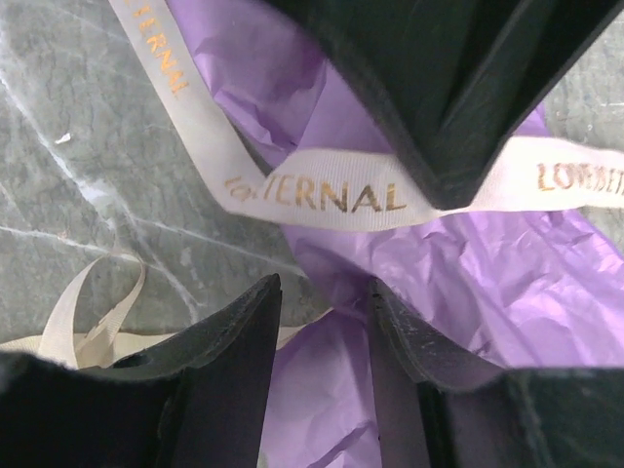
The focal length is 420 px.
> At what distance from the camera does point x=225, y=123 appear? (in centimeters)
~20.8 cm.
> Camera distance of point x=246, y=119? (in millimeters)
~181 mm.
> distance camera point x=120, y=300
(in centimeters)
~21.3 cm.
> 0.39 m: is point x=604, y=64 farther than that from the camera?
No.
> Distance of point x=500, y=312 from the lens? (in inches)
~5.6 in.
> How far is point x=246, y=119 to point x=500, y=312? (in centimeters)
~12.6 cm.
